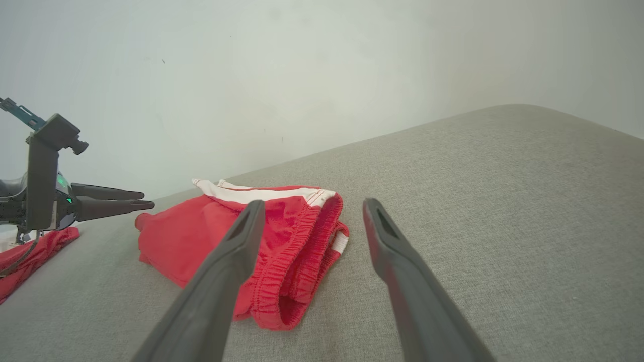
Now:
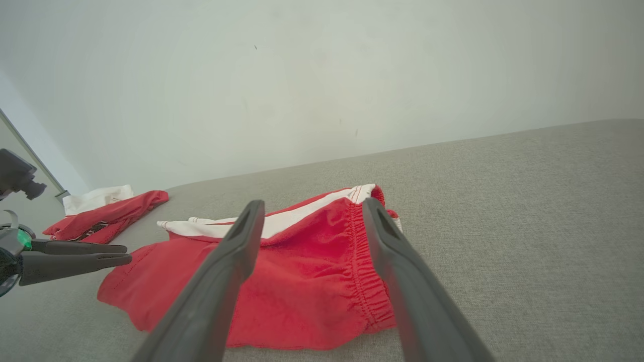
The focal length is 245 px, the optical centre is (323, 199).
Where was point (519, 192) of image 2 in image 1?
[412, 180]
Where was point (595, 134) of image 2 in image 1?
[476, 121]
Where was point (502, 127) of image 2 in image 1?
[410, 122]
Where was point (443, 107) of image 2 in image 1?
[356, 108]
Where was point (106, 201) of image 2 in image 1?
[4, 248]
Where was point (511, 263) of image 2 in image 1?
hidden
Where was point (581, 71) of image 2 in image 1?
[466, 67]
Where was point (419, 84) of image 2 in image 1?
[332, 89]
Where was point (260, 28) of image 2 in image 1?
[164, 41]
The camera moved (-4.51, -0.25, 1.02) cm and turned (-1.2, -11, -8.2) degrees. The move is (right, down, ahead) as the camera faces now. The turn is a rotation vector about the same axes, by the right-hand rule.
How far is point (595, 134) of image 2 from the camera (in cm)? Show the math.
Match in image 1: (476, 121)
Lens distortion: too large to triangulate
Estimated depth ≈ 31.7 cm
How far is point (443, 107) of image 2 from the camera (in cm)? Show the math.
Match in image 1: (356, 108)
Lens distortion: small
With the camera's turn undone = (356, 108) rotated by (1.2, 11, 8.2) degrees = (420, 107)
Disparity in x = 420 - 443 = -23 px
Pixels from centre = 420 - 323 = 97 px
Depth = (focal length × move right - pixels from centre × move ahead) / disparity = (245 × (-4.51) - 97 × 1.02) / (-23) = (-1104.95 - 98.94) / (-23) = -1203.89 / (-23) = 52.3 cm
